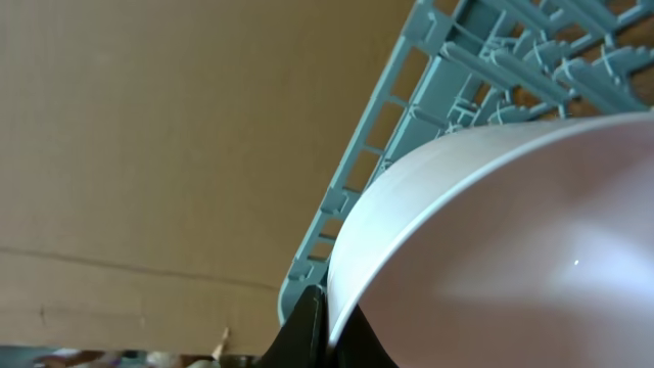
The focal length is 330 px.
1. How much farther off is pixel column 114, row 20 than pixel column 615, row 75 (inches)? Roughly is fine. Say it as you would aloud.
Four inches
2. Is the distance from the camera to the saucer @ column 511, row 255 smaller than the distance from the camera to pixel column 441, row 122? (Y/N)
Y
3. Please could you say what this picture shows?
It shows a close-up of a pale, glossy dish at the tips of a dark gripper, with a blue-grey plastic rack and a brown surface behind it.
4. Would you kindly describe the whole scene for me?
A smooth, shiny, pale pinkish-white dish fills much of the right side, with the dark tips of a gripper at its rim. Behind it is a blue-grey plastic rack on a plain brown surface. Some blurry, cluttered items are just visible in the bottom left corner.
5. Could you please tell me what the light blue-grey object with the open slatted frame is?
It looks like a plastic dish rack.
